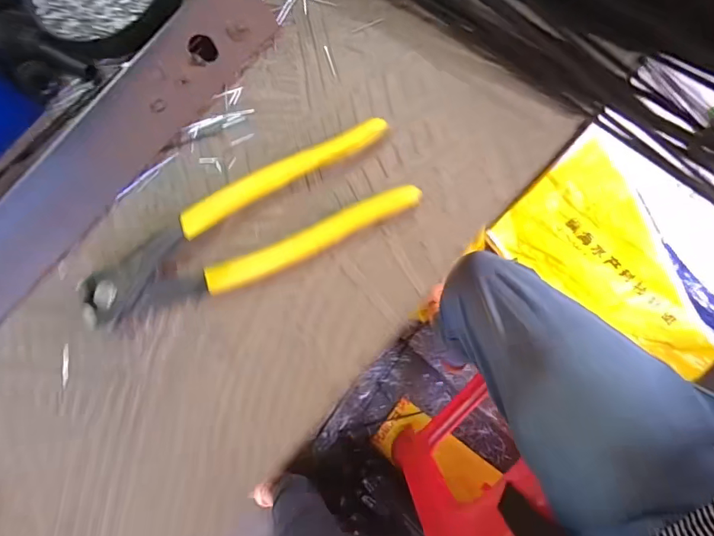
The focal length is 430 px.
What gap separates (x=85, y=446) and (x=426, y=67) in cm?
26.0

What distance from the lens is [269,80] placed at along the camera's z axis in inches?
8.77

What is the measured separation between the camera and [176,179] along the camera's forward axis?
0.228m

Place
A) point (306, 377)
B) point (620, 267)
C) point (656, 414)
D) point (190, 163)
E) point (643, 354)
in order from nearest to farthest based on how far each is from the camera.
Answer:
1. point (306, 377)
2. point (190, 163)
3. point (656, 414)
4. point (643, 354)
5. point (620, 267)

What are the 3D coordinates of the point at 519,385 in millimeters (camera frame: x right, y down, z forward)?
(168, 122, 451)

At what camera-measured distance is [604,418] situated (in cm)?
39.5

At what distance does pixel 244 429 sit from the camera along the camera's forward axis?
8.10 inches

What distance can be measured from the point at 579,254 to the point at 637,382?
0.607 meters

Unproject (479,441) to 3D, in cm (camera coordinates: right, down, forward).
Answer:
(25.8, 36.8, 92.1)

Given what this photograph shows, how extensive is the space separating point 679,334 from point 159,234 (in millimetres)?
1039

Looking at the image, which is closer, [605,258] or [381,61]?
[381,61]

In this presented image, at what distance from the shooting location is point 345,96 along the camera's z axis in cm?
21.7

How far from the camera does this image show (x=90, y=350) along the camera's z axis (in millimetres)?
222

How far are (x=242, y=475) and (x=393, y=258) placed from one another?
12.6 cm

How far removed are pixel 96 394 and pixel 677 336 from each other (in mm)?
1052

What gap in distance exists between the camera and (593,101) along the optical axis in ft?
0.636

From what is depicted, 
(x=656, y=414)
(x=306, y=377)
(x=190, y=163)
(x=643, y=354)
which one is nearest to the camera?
(x=306, y=377)

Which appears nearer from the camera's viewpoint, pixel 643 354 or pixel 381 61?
pixel 381 61

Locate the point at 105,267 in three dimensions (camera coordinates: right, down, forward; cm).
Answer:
(-13.2, 0.0, 22.0)

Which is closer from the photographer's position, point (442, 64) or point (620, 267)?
point (442, 64)

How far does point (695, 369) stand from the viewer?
2.946 feet

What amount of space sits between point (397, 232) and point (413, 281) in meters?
0.025

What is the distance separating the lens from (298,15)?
8.78 inches
